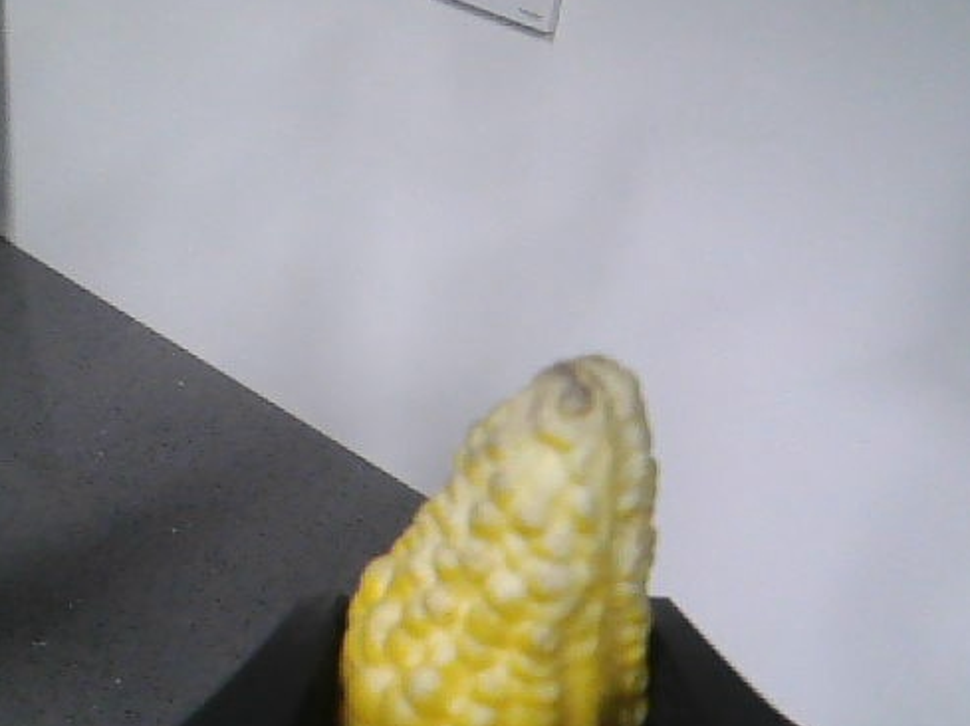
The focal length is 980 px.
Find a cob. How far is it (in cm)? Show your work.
Position in the image: (496, 667)
Edges: (347, 632), (645, 662)
Span in pixels = sqrt((645 - 347)**2 + (662 - 632)**2) = 300 px
Actual span ~ 3.1 cm
Distance = focal length * actual span / span in pixels = 980 * 3.1 / 300 = 10.1 cm
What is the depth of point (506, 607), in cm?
9.4
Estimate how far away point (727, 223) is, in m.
0.540
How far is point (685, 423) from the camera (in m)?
0.605
